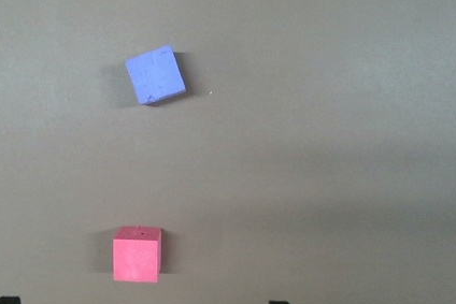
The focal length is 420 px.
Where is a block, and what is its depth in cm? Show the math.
Position in the image: (136, 243)
Edges: (137, 227), (137, 281)
Size in the image = 281 - 227 = 54 px
Physical size ≈ 7.6 cm
Depth = focal length × physical size / size in the image = 420 × 7.6 / 54 = 59.1 cm
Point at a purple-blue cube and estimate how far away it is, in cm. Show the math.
Position in the image: (154, 71)
Edges: (132, 83), (178, 67)
Size in the image = √((178 - 132)² + (83 - 67)²) = 49 px
Physical size ≈ 6.0 cm
Depth = focal length × physical size / size in the image = 420 × 6.0 / 49 = 51.4 cm
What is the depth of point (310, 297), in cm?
61.1
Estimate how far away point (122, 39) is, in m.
0.57
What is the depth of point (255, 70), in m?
0.57
